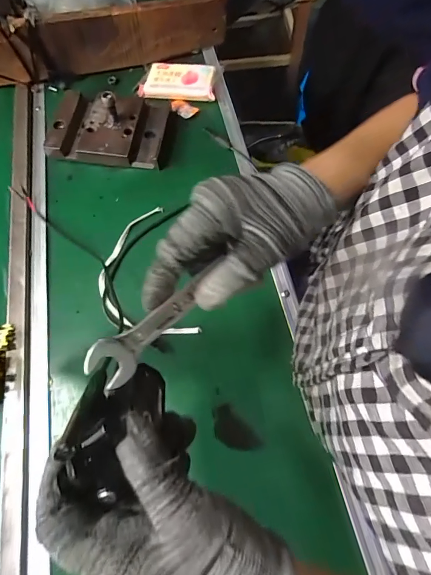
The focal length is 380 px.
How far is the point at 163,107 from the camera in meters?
0.50

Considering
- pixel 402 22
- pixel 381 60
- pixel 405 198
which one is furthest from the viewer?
pixel 381 60

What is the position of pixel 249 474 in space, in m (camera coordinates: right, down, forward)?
(0.029, 0.162, 0.381)

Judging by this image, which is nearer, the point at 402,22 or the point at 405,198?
the point at 405,198

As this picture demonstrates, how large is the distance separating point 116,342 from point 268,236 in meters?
0.11

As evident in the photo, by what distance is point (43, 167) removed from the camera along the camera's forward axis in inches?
18.20

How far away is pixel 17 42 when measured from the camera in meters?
0.43

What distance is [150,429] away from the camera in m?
0.22

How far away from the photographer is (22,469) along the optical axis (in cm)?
36.7

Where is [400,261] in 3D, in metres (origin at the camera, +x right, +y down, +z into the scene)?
(0.094, -0.016, 0.199)

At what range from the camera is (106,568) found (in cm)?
19.8

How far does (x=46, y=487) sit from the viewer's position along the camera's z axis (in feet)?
0.70

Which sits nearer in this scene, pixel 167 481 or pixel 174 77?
pixel 167 481

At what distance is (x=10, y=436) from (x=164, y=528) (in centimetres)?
24.1

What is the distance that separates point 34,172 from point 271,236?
0.38m

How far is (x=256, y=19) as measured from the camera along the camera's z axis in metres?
1.11

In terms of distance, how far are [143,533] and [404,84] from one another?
54.6 cm

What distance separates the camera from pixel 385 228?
240mm

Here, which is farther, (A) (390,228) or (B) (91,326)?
(B) (91,326)

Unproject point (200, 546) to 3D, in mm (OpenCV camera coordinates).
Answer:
(-8, 114, 197)

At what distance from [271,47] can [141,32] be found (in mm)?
1024

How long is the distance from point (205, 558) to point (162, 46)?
1.809 feet

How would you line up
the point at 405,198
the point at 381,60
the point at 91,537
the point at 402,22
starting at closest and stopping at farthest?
1. the point at 91,537
2. the point at 405,198
3. the point at 402,22
4. the point at 381,60
